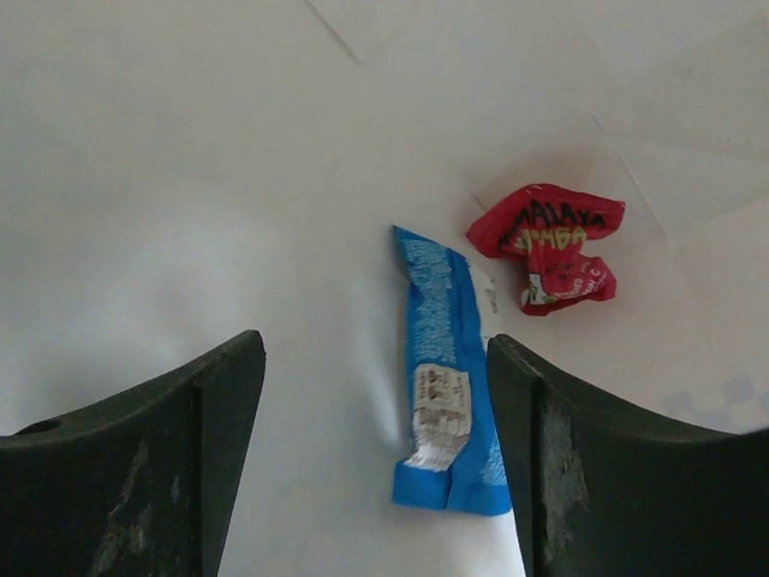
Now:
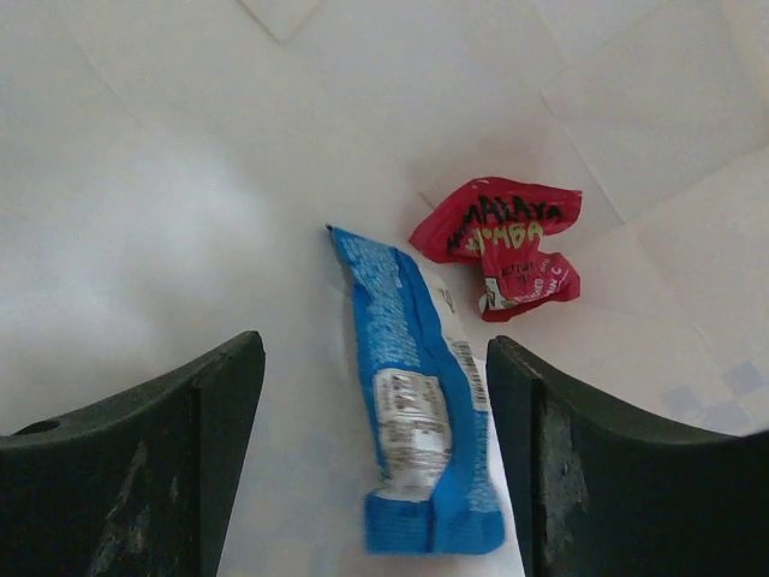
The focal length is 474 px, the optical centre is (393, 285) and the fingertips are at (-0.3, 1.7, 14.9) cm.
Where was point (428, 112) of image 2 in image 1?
[487, 127]
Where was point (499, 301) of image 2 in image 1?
[540, 296]
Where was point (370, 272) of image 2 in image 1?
[424, 274]
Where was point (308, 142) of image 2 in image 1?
[381, 149]
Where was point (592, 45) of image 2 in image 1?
[639, 73]
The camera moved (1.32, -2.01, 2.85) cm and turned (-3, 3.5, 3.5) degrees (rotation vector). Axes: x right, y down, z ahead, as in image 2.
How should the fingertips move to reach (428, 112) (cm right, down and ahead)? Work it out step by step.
In image 1: (487, 127)
Lens distortion: small
With the camera's turn undone = (487, 127) rotated by (3, -3.5, -3.5) degrees = (448, 96)
Shift in x = 448 − 428 = 20 px
Pixels from centre = 448 − 393 = 55 px
Depth = (focal length × move right − pixels from centre × move ahead) ÷ shift = (474 × 1.32 − 55 × 2.85) ÷ 20 = (625.68 − 156.75) ÷ 20 = 468.93 ÷ 20 = 23.4 cm
Right of the camera = (x − centre x) × depth ÷ focal length = (428 − 393) × 23.4 ÷ 474 = 1.7 cm
Down from the camera = (y − centre y) × depth ÷ focal length = (112 − 285) × 23.4 ÷ 474 = -8.5 cm
Offset = (right, down, depth) − fingertips = (1.7, -8.5, 23.4) − (-0.3, 1.7, 14.9) = (2.0, -10.2, 8.5) cm
Between the fingers? no
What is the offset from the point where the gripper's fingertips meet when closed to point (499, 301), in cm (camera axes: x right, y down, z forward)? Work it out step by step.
In image 1: (540, 296)
Lens distortion: small
With the camera's turn undone = (540, 296) rotated by (3, -3.5, -3.5) degrees = (509, 263)
Shift in y = 263 − 301 = -38 px
Pixels from centre = 263 − 285 = -22 px
Depth = (focal length × move down − pixels from centre × move ahead) ÷ shift = (474 × (-2.01) − (-22) × 2.85) ÷ (-38) = (-952.74 − (-62.7)) ÷ (-38) = -890.04 ÷ (-38) = 23.4 cm
Right of the camera = (x − centre x) × depth ÷ focal length = (499 − 393) × 23.4 ÷ 474 = 5.2 cm
Down from the camera = (y − centre y) × depth ÷ focal length = (301 − 285) × 23.4 ÷ 474 = 0.8 cm
Offset = (right, down, depth) − fingertips = (5.2, 0.8, 23.4) − (-0.3, 1.7, 14.9) = (5.5, -0.9, 8.5) cm
Between the fingers? no
